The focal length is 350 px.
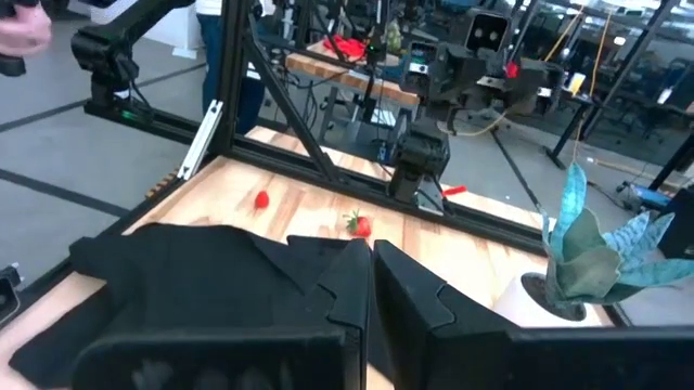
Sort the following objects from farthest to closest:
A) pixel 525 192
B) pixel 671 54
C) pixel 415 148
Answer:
pixel 671 54 > pixel 525 192 > pixel 415 148

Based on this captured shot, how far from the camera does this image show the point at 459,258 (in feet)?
1.951

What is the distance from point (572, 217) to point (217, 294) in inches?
16.46

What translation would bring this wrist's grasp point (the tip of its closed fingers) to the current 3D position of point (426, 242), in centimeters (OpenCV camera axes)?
(13.2, 6.6, 50.2)

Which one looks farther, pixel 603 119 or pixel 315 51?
pixel 603 119

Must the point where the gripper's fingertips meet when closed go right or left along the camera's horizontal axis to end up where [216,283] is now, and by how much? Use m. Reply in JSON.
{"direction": "left", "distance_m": 0.153}

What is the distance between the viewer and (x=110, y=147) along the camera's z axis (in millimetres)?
2124

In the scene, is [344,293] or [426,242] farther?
[426,242]

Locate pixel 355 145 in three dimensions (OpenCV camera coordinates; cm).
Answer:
(7.6, -34.0, 252.5)

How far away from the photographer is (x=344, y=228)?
583 millimetres

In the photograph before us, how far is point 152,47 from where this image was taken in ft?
12.693

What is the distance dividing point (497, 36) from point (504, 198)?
8.736ft

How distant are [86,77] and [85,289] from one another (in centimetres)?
329.9

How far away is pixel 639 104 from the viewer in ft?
13.187

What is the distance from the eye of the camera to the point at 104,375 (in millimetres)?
35

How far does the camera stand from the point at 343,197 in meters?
0.664

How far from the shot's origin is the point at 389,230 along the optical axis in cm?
61.1

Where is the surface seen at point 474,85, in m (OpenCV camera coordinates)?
(0.147, -0.122, 0.397)

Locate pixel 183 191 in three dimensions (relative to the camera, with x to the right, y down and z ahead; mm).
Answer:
(-252, -3, 553)

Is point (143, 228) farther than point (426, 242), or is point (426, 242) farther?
point (426, 242)

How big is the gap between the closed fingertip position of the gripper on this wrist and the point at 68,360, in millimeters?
335

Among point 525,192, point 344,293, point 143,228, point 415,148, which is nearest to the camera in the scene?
point 344,293

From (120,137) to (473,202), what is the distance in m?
2.315

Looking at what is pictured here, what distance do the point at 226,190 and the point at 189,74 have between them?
346.9cm

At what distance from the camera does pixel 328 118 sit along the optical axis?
2.812 meters

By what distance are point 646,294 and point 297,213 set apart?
2.619 metres

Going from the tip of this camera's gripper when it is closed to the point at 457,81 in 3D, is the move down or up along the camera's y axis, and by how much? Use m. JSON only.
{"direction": "up", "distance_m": 0.139}
